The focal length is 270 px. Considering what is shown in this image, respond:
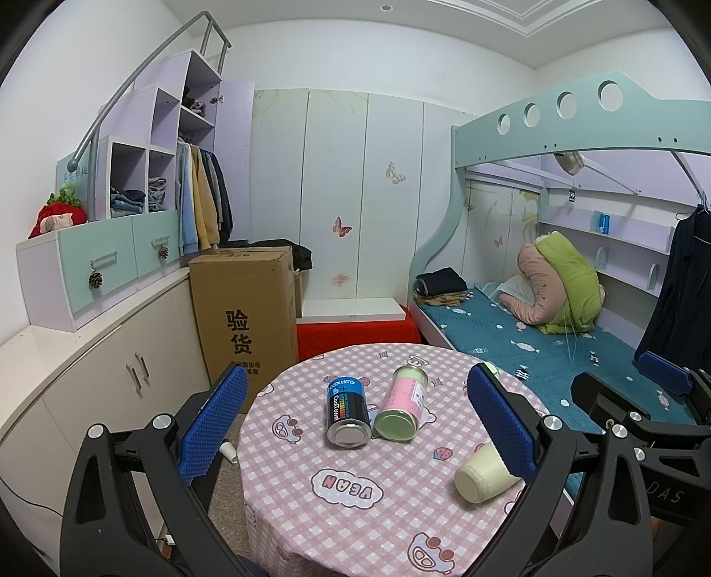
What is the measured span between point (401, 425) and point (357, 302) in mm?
1524

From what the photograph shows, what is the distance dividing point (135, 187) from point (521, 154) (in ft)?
5.637

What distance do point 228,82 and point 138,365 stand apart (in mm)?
1765

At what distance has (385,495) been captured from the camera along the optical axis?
0.951 feet

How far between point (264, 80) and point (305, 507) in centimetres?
215.5

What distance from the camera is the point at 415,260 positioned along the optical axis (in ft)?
6.335

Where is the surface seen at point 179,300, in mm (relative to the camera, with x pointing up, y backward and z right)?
(-49, -1006, -756)

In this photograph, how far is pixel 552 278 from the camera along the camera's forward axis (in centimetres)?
133.2

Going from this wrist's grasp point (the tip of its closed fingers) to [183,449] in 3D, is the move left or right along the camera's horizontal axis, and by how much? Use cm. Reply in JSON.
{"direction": "left", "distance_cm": 5.1}

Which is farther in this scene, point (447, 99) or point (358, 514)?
point (447, 99)

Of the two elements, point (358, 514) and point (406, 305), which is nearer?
point (358, 514)

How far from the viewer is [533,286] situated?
4.782ft

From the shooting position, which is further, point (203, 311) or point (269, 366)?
point (269, 366)

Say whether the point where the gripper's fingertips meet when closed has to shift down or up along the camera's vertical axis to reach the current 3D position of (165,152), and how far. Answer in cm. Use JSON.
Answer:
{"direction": "up", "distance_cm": 66.4}

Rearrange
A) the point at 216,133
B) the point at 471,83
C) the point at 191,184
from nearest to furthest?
the point at 191,184
the point at 216,133
the point at 471,83

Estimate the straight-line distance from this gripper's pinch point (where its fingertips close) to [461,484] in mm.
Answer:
292

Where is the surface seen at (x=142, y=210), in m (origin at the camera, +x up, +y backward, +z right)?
(0.319, -0.831, -0.865)

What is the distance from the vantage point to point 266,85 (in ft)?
4.708

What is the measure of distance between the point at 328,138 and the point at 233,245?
950 mm

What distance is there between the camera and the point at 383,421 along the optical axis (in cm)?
38.5

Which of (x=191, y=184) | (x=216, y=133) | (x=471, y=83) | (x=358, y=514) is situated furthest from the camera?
(x=471, y=83)

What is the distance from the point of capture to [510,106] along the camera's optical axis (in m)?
0.989

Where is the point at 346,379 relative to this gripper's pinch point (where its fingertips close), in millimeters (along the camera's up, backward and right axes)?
(-120, -321, -15)

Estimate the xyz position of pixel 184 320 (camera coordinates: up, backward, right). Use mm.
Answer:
(-137, -1043, -758)

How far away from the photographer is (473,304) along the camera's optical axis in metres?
1.758

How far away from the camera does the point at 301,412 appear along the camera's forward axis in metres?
0.454

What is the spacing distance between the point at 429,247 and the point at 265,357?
4.363ft
